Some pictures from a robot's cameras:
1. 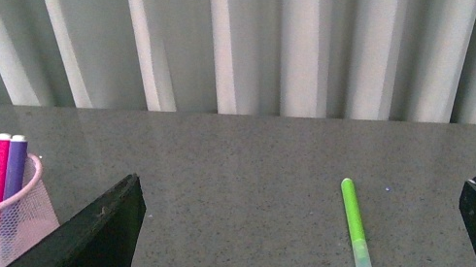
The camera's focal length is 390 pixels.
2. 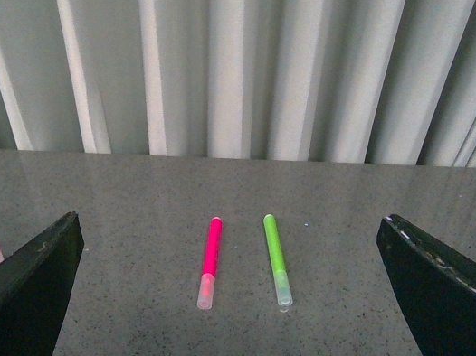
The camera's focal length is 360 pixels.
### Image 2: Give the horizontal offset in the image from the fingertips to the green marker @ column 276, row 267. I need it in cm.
The lateral shift required before the jaws line up with the green marker @ column 276, row 267 is 8.4 centimetres right.

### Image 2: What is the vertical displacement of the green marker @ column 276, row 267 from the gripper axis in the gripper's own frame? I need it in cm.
The tool-frame vertical offset from the gripper line to the green marker @ column 276, row 267 comes out to 25.9 centimetres down.

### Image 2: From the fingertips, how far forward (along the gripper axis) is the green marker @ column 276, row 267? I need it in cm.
The forward offset of the green marker @ column 276, row 267 from the gripper's fingertips along the approach axis is 20.9 centimetres.

